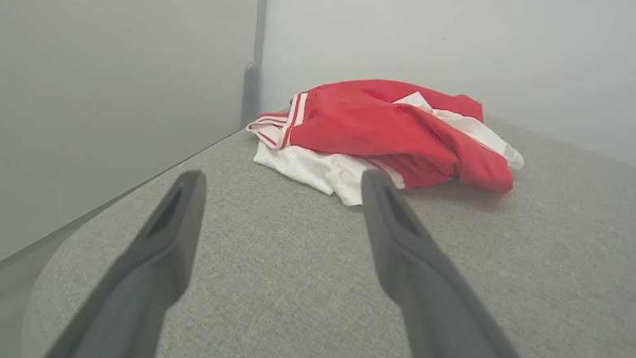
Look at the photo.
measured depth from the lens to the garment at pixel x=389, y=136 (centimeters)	31
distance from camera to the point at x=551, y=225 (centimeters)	33
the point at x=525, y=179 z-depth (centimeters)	38
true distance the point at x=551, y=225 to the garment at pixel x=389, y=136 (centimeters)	15
